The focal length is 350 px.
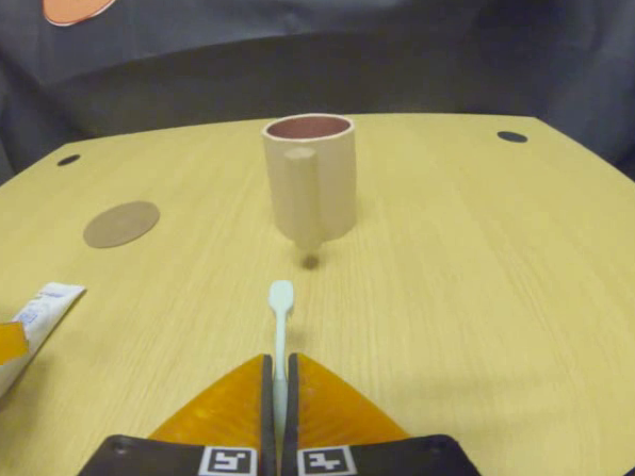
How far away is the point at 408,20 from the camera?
475mm

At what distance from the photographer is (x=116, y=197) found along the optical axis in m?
0.392

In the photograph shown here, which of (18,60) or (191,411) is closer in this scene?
(191,411)

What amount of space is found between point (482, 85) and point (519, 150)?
0.684 ft

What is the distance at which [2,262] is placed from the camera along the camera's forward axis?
0.897ft

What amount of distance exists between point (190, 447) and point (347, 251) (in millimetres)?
227

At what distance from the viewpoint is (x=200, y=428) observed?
0.086 metres

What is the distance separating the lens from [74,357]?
189mm

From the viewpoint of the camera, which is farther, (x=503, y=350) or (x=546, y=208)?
(x=546, y=208)

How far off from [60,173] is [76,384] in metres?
0.521

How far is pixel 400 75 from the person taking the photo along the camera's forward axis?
1.803 feet

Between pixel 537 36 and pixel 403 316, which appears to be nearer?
pixel 403 316

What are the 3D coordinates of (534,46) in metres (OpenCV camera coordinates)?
(0.436, -0.397, 0.453)

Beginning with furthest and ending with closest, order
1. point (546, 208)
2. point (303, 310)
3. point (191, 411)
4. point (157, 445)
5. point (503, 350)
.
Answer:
point (546, 208)
point (303, 310)
point (503, 350)
point (191, 411)
point (157, 445)

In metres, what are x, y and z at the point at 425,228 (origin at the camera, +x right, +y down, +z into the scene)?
(0.100, -0.009, 0.303)

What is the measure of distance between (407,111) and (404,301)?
49.8cm

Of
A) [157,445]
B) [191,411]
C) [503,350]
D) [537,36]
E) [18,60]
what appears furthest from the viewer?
[18,60]

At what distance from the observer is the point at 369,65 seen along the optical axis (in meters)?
0.544

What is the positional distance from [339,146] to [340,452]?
220 mm

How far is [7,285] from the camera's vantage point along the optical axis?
9.55 inches

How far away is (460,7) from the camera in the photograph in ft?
1.439

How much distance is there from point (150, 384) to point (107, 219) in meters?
0.256

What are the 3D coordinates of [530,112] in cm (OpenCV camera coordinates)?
(44.7, -27.6, 55.5)
